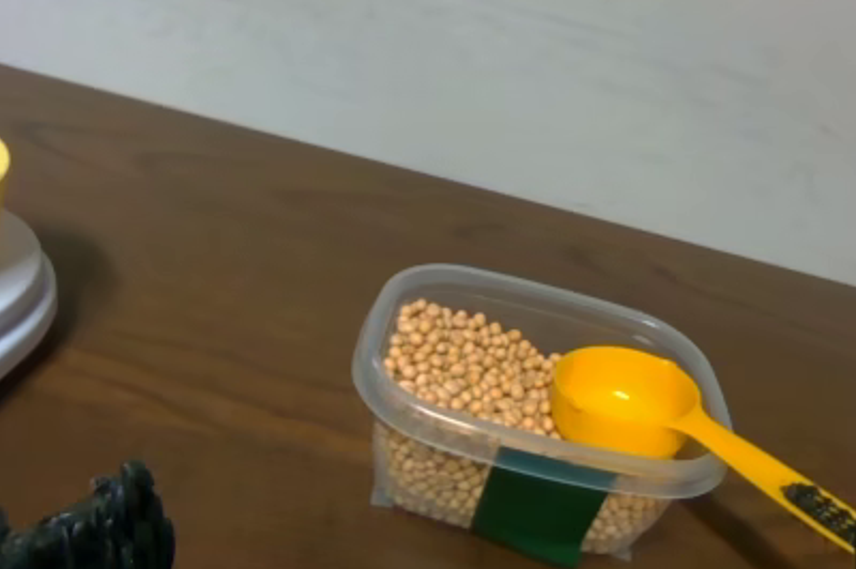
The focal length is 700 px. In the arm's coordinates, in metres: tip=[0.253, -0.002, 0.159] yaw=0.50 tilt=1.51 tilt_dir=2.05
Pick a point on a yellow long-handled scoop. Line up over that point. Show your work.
Yellow long-handled scoop: pixel (632, 401)
Where the gripper would land: below the picture
Offset right in the picture ≈ 0.086 m
Offset up in the picture ≈ 0.185 m
Picture right, in the arm's axes = (cos(yaw), sin(yaw)) = (cos(0.50), sin(0.50)) = (0.878, 0.479)
Picture up, in the arm's axes = (-sin(yaw), cos(yaw)) = (-0.479, 0.878)
Move = offset right * picture right + offset up * picture up = 0.086 * (0.878, 0.479) + 0.185 * (-0.479, 0.878) = (-0.013, 0.204) m
New position = tip + move = (0.253, -0.002) + (-0.013, 0.204) = (0.240, 0.202) m
Distance to move = sqrt((-0.013)^2 + 0.204^2) = 0.204 m
Lined up to begin with (within 0.02 m)? 0.204 >= 0.02, so no
